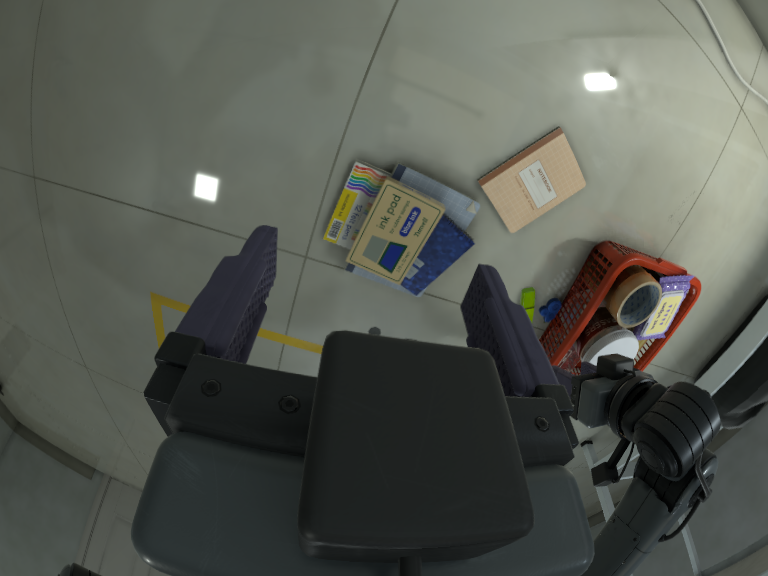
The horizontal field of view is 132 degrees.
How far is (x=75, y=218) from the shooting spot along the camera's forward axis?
1.391 ft

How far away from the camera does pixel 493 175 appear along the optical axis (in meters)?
0.407

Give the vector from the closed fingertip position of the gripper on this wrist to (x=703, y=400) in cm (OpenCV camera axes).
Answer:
(26.8, 10.2, 1.5)

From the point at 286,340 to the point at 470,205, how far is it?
1.310 feet

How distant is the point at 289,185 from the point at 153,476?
0.423 meters

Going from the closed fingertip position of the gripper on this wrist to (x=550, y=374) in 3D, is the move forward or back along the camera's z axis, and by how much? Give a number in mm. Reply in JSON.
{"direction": "back", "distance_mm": 56}

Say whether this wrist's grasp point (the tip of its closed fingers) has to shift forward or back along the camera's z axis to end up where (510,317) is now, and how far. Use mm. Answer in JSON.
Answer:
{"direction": "back", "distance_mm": 35}

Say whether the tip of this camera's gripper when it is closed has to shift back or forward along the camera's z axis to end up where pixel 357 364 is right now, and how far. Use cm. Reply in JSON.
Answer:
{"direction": "back", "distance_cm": 10.8}

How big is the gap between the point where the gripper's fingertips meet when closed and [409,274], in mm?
323

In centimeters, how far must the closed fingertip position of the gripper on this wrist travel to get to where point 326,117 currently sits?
29.8

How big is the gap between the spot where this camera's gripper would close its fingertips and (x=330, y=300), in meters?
0.390

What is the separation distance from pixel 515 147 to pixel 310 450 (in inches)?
17.50

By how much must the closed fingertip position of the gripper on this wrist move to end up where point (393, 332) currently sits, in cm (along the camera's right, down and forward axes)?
(2.1, 8.7, 42.3)

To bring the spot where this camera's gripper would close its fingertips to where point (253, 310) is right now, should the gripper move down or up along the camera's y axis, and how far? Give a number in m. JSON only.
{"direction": "down", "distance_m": 0.018}

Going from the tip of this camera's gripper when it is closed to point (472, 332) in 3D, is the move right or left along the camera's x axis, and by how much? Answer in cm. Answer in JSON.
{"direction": "right", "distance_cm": 4.4}

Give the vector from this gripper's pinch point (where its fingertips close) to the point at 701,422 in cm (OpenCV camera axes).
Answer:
(26.1, 11.8, 0.7)

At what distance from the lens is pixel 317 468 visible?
0.036 m

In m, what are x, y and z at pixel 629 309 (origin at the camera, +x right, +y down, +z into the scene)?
(0.402, 0.035, 0.441)

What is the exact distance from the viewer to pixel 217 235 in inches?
18.21

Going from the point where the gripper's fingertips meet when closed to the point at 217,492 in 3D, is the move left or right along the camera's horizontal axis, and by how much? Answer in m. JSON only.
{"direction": "left", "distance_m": 0.025}
